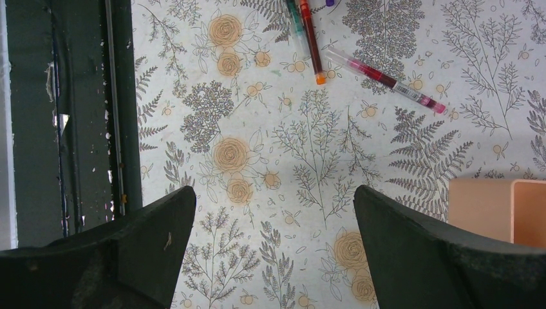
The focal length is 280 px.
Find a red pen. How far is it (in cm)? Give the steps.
Pixel: (338, 57)
Endpoints: (326, 51), (443, 110)
Apparent size = sqrt((443 - 326)^2 + (110 - 51)^2) = 131 px
Real size ≈ 14.1 cm
Distance = focal length * real size / apparent size = 280 * 14.1 / 131 = 30.1 cm
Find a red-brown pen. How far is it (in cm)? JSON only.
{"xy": [311, 43], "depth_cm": 31.0}
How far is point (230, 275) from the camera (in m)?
0.31
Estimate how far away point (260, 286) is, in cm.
30.6
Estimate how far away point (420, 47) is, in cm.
30.9
